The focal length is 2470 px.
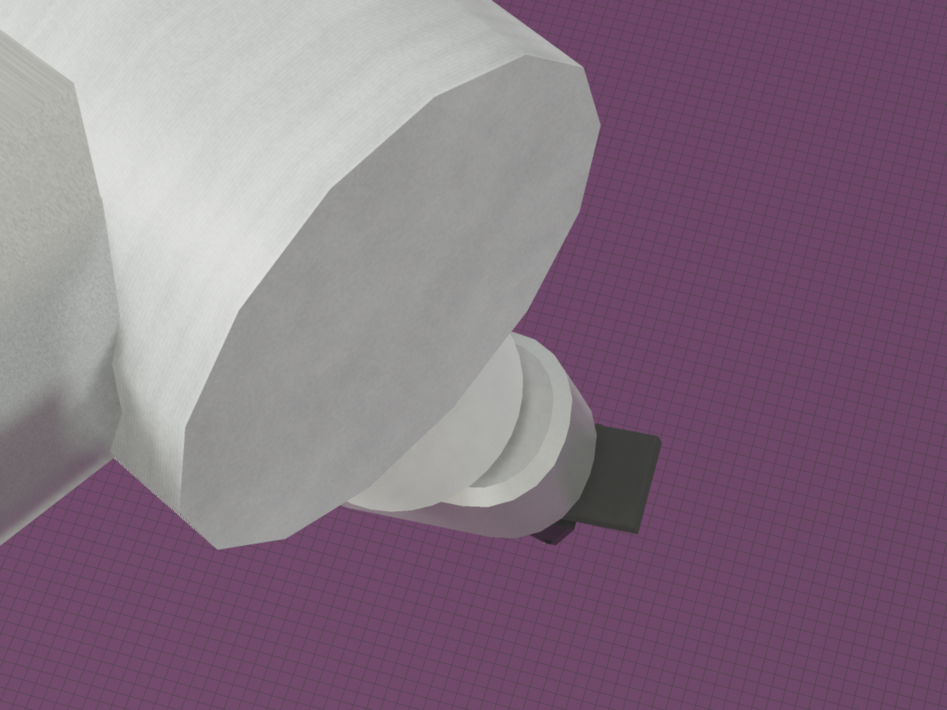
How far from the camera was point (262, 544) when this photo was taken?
1709 mm

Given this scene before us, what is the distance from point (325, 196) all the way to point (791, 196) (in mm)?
1507

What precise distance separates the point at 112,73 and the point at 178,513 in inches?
2.96

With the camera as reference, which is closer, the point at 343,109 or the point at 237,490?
the point at 343,109

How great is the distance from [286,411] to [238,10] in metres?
0.066

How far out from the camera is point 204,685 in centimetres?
165.8

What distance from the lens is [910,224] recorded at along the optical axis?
1833 mm

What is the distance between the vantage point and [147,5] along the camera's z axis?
0.383 m

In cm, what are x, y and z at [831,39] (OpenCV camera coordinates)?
(27.8, -24.5, 191.9)

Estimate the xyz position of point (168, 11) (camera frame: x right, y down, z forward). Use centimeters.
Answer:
(-4.7, -5.3, 38.2)

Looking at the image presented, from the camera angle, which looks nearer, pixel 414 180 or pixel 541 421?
pixel 414 180

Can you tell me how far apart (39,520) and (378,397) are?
132.9 centimetres

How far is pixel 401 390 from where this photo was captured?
43.4 centimetres

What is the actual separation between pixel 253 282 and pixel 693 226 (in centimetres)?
148.4

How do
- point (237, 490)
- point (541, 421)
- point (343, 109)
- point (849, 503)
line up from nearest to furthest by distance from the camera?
point (343, 109), point (237, 490), point (541, 421), point (849, 503)

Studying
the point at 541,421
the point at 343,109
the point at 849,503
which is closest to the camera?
the point at 343,109

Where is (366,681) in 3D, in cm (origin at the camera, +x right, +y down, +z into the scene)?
(-7.2, 21.9, 165.8)

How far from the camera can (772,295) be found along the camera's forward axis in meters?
1.804

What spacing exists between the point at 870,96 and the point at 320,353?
5.056ft

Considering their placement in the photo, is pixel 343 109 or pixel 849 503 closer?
pixel 343 109

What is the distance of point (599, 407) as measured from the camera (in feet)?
5.772

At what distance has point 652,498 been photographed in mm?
1723

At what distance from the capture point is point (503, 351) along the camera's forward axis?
535 millimetres
